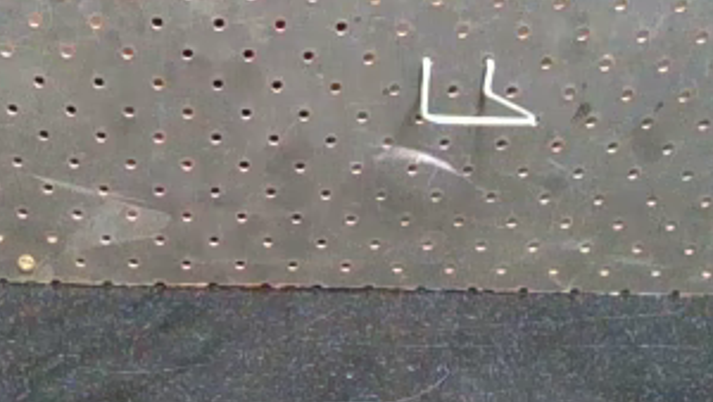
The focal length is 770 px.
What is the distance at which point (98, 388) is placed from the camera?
0.306 m

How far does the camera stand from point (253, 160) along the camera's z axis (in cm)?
35.1

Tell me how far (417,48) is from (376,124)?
37mm

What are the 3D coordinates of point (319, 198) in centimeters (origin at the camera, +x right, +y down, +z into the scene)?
(-1.9, -0.1, 36.5)

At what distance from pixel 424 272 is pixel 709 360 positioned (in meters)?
0.130

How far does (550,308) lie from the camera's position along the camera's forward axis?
39.9 cm

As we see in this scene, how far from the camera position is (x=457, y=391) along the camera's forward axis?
13.27 inches

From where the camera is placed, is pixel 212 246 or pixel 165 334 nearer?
pixel 165 334

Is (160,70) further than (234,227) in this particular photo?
No

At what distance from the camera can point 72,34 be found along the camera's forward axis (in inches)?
12.27

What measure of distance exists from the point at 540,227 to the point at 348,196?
9.5cm

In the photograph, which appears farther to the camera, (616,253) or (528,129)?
(616,253)

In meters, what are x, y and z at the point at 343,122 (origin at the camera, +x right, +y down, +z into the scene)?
(-0.007, -0.035, 0.350)

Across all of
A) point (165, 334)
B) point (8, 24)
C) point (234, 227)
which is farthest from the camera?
point (234, 227)

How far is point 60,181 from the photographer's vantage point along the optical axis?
1.115ft

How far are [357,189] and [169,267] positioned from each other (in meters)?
0.099

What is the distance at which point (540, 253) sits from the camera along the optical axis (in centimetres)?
39.9

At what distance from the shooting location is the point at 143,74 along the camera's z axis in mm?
325

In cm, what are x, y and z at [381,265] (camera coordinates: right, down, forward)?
(1.0, 3.2, 38.7)

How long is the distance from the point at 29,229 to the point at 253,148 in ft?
0.376

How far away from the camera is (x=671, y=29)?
35.7cm

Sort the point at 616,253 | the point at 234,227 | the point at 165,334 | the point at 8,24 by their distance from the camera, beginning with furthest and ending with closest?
the point at 616,253 > the point at 234,227 > the point at 165,334 > the point at 8,24

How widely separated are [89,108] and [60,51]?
0.028m
